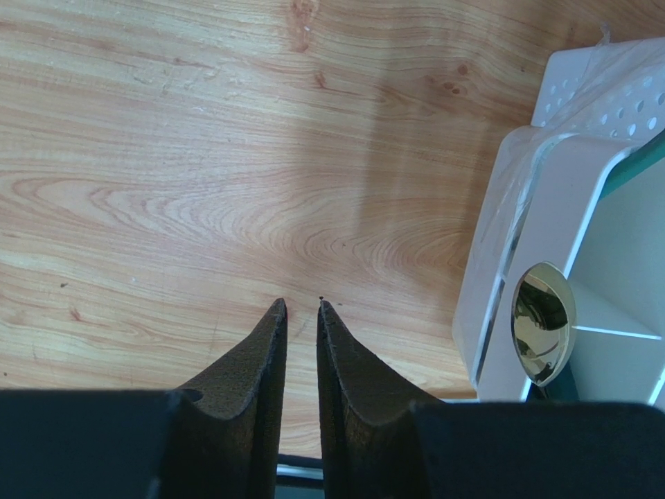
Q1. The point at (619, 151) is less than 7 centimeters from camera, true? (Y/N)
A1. N

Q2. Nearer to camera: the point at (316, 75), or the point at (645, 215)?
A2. point at (645, 215)

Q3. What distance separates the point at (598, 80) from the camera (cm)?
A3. 20.6

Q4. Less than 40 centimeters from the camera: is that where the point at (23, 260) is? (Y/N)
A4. Y

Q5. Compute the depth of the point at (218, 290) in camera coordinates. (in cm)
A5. 28.1

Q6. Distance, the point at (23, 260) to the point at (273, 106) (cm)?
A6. 17.8

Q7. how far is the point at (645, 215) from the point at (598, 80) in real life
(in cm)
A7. 7.0

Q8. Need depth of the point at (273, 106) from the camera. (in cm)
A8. 24.8

